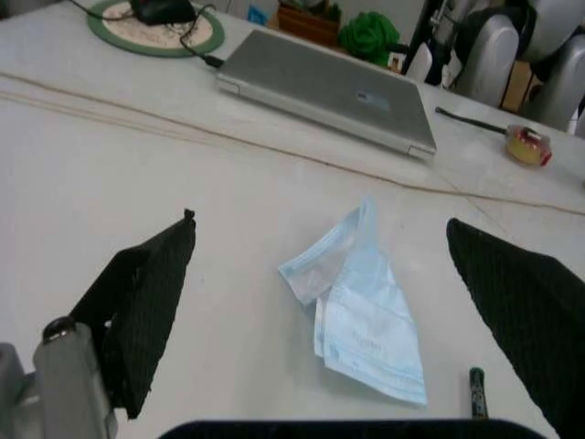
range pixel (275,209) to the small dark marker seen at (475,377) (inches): 7.3
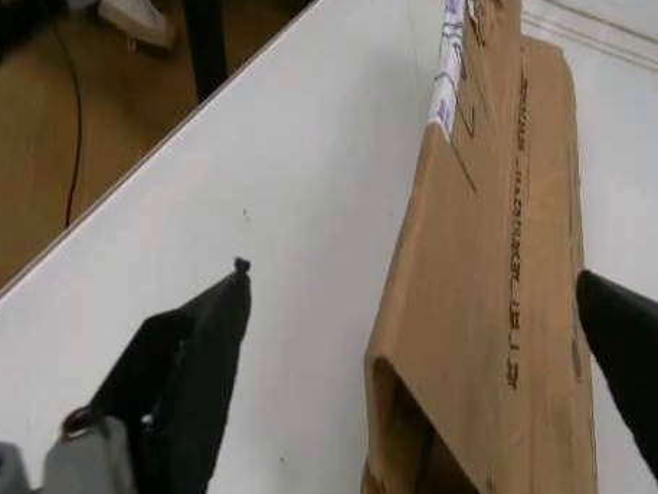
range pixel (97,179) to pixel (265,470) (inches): 51.4
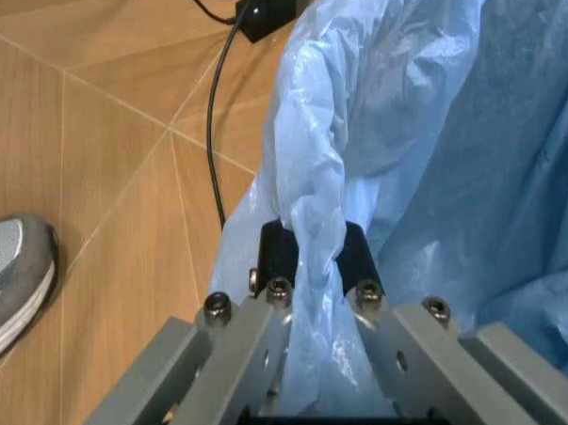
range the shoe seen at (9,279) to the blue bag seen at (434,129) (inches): 14.2
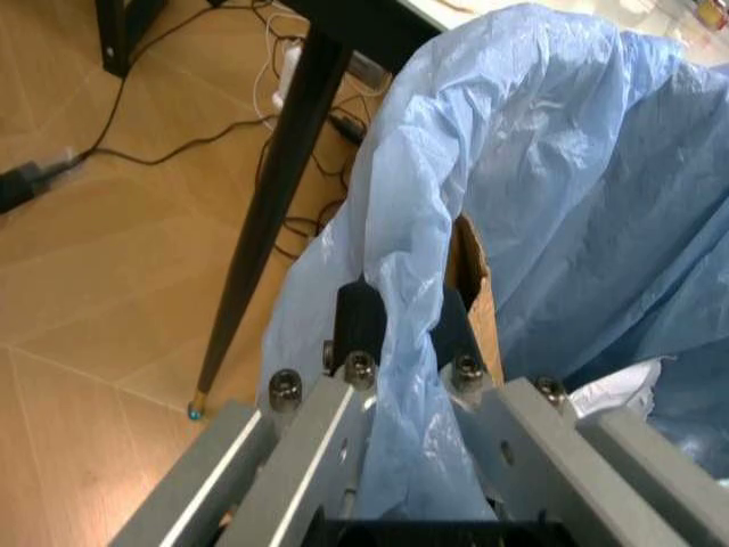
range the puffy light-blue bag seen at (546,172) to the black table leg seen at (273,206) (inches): 13.9
